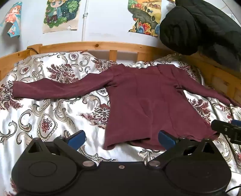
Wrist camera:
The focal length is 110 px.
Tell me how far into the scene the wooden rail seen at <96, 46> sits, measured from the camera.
60.7 cm
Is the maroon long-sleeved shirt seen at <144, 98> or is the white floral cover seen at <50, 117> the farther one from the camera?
the maroon long-sleeved shirt
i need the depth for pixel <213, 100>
35.9 cm
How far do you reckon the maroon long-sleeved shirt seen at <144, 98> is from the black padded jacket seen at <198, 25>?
48.2 cm
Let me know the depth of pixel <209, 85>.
51.2 cm
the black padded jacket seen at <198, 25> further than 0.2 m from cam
yes
